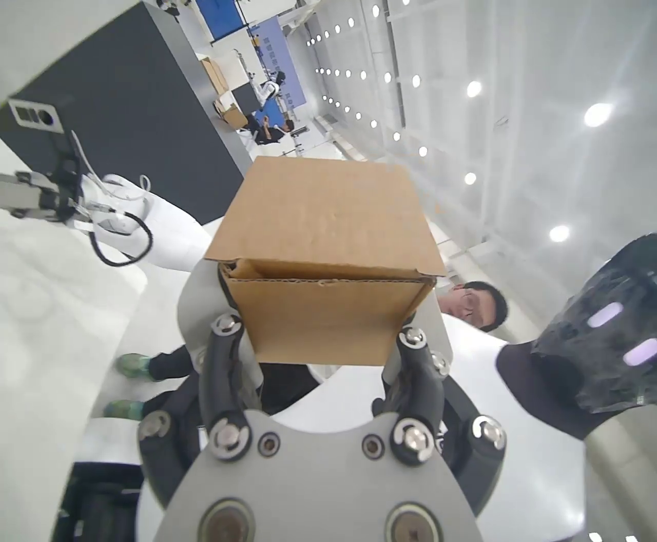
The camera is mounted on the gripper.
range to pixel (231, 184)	105.0 cm
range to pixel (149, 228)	40.7 cm
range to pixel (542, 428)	24.5 cm
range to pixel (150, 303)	143.0 cm
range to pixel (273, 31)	563.9 cm
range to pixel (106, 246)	53.6 cm
